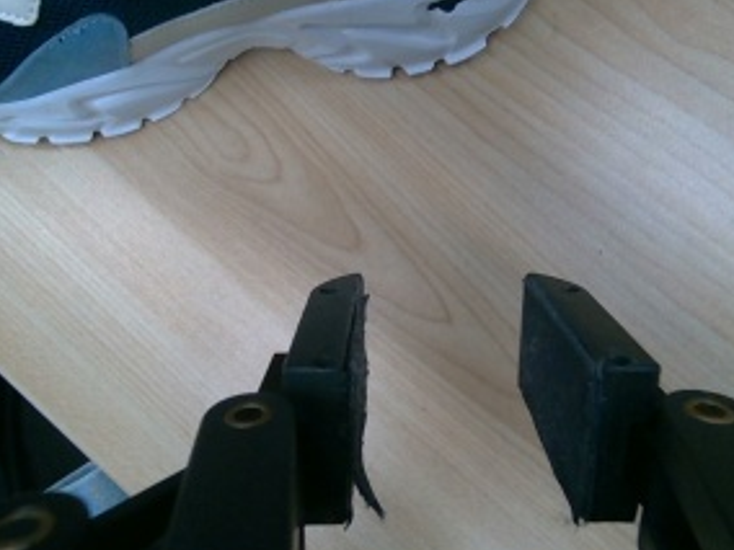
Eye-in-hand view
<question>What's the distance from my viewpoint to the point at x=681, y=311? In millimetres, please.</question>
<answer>about 179mm</answer>
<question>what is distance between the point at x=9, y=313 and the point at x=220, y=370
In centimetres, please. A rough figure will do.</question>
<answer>about 8cm</answer>
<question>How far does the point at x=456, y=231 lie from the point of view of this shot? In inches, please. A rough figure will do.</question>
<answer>about 7in</answer>
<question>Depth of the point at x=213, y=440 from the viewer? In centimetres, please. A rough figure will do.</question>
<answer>about 7cm</answer>
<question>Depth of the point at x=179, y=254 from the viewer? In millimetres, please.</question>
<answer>about 200mm</answer>
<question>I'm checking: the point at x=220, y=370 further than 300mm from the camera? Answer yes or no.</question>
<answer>no</answer>
